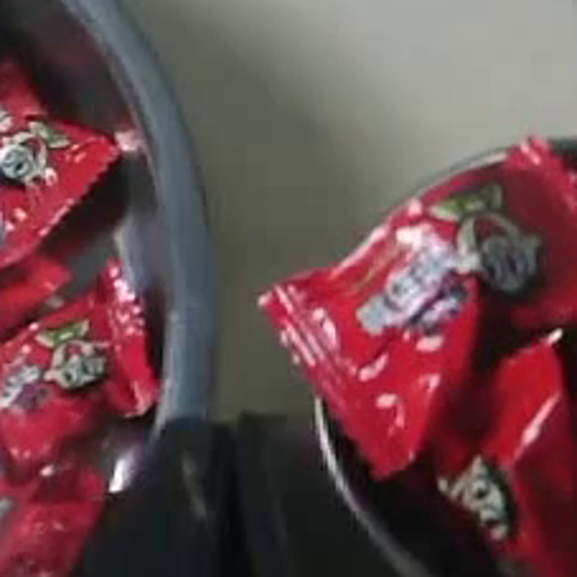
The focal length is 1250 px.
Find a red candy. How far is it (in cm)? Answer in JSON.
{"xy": [74, 372], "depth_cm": 23.3}
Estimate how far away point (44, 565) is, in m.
0.22
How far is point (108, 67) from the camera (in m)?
0.24
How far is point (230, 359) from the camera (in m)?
0.25
